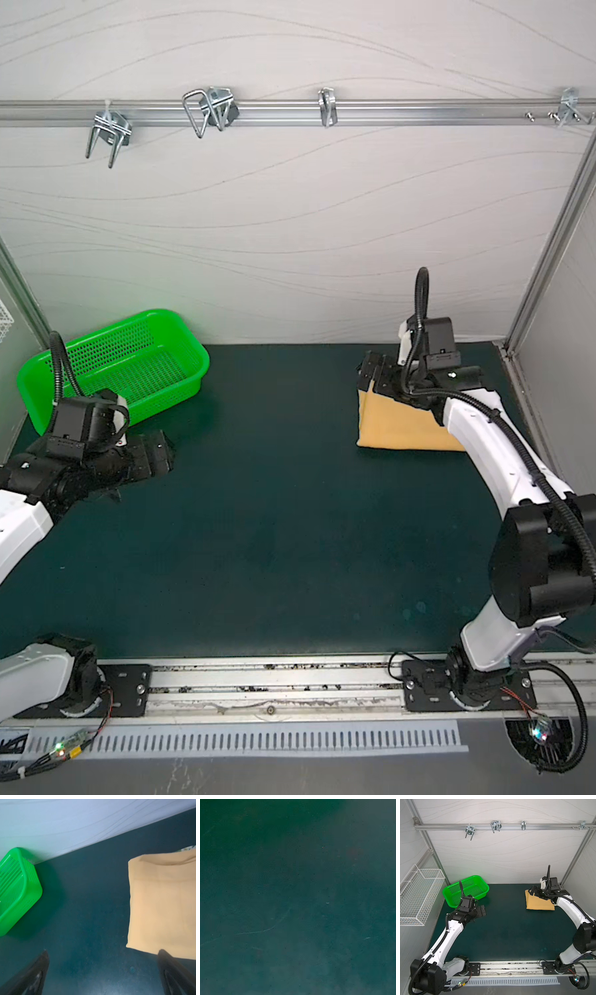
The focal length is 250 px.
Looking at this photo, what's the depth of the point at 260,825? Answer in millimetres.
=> 294
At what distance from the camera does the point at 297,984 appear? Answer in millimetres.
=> 263
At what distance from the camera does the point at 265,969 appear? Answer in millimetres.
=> 264
